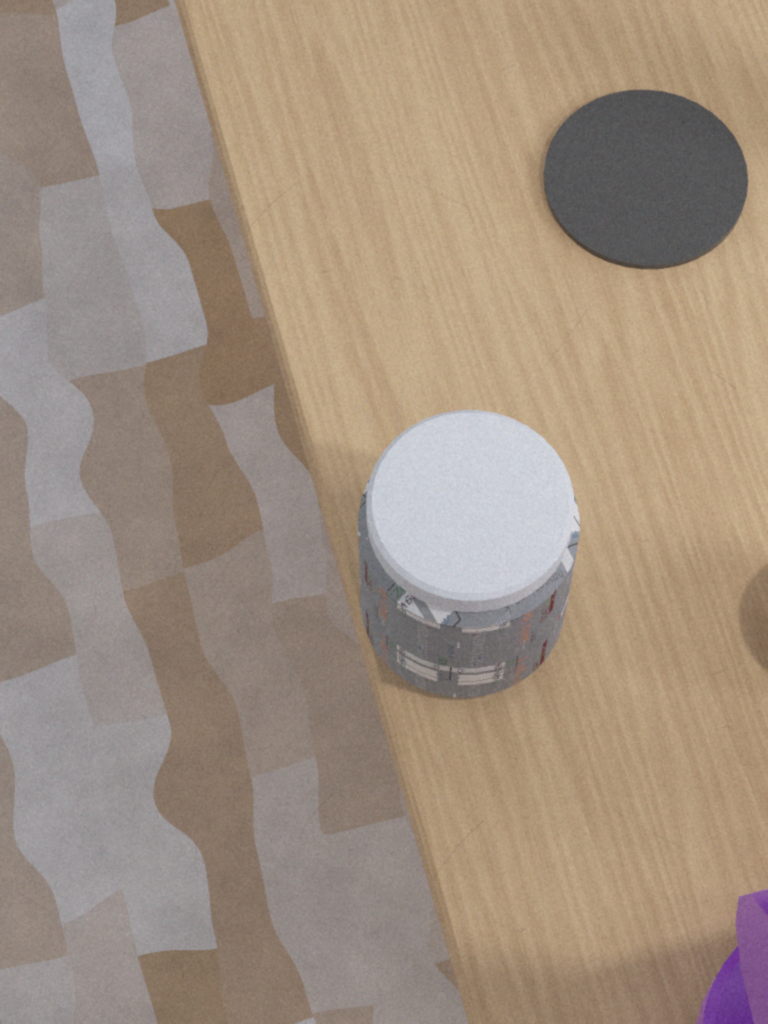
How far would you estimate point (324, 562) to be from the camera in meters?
1.65

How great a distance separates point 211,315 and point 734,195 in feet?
2.58

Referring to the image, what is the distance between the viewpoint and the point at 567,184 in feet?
3.27

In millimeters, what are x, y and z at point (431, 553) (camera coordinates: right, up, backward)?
(17, -15, -822)

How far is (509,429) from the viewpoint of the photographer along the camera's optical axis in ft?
2.76

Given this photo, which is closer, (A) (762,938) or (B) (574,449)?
(A) (762,938)

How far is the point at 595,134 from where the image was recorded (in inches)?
39.61

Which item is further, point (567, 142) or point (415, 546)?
point (567, 142)

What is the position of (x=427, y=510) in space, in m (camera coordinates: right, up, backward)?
(0.015, 0.001, -0.829)

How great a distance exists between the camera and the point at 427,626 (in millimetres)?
840

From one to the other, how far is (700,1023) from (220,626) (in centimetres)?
83.5

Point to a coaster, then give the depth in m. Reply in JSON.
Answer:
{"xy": [645, 179], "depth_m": 0.997}

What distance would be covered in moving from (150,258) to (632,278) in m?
0.82

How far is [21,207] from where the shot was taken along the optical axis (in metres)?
1.77

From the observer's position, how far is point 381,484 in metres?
0.83

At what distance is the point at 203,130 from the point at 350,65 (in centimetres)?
78.4

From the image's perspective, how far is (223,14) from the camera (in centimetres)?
103.6

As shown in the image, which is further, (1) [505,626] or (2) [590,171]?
(2) [590,171]
